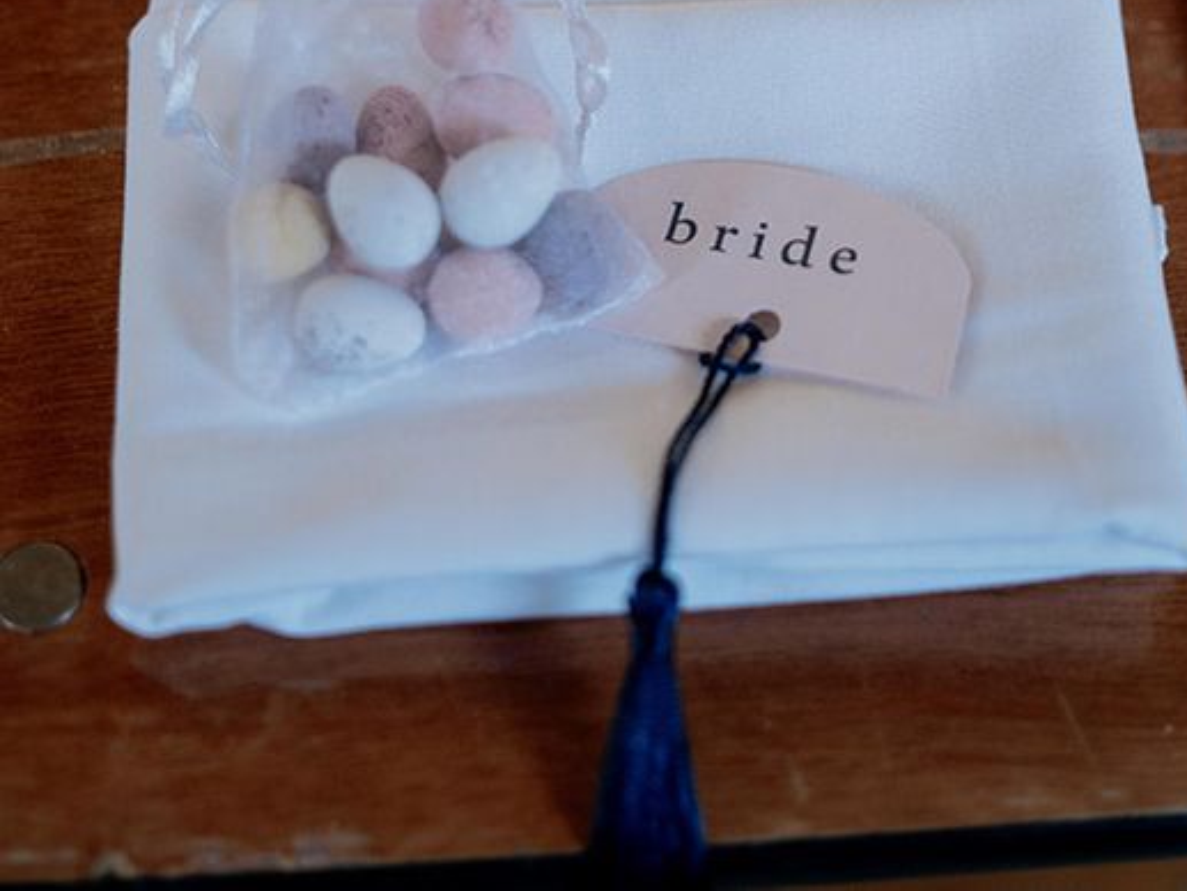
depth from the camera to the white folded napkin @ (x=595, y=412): 0.437 meters
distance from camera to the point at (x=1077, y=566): 0.445 meters
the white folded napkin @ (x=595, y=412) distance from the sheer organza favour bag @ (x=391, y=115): 0.061 meters
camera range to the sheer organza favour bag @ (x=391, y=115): 0.442 meters
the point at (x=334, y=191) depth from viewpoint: 0.432 meters
